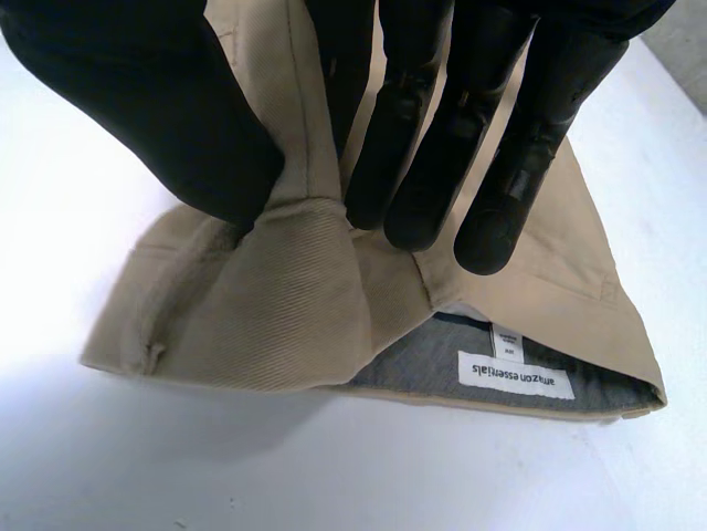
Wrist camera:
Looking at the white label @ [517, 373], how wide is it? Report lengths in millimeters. 16 millimeters
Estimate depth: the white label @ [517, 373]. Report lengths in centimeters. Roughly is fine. 23 centimeters
